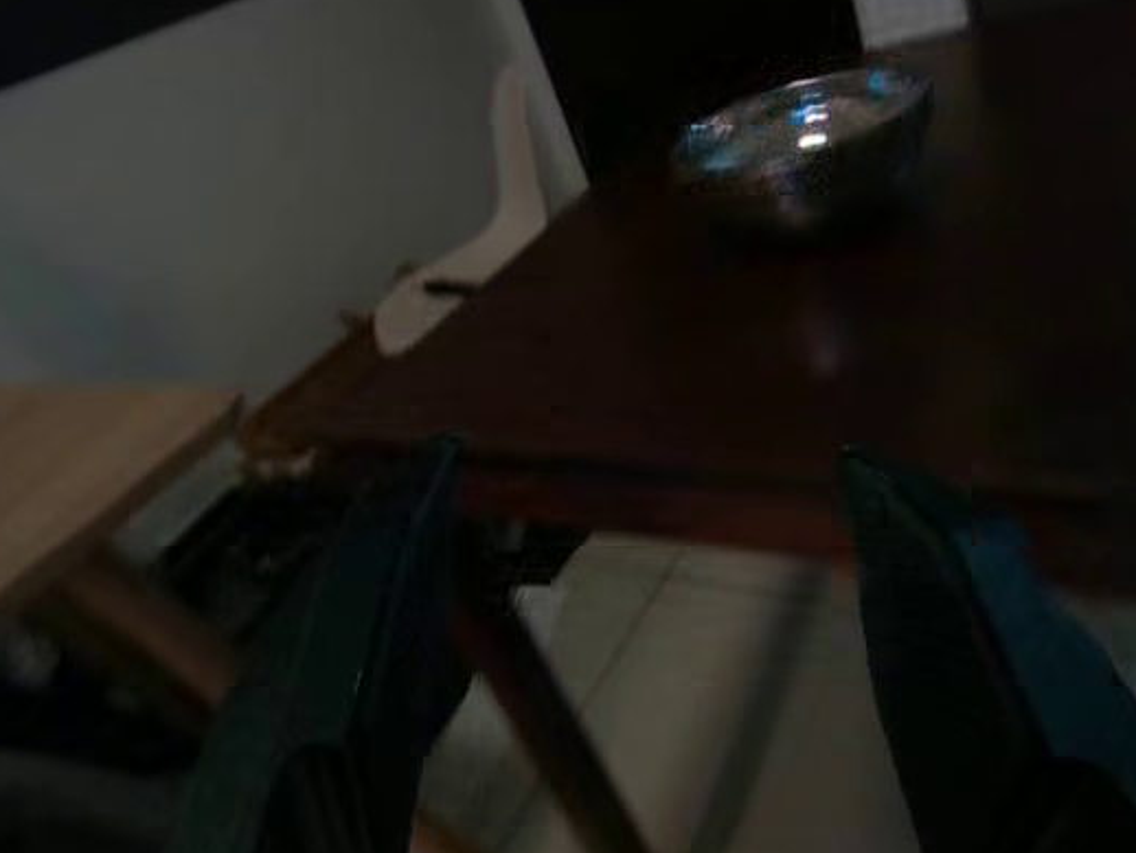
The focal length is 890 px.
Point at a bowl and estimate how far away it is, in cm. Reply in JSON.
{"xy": [821, 172], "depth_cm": 47.7}
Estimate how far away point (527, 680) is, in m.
0.683
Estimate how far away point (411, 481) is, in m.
0.097
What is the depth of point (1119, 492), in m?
0.266
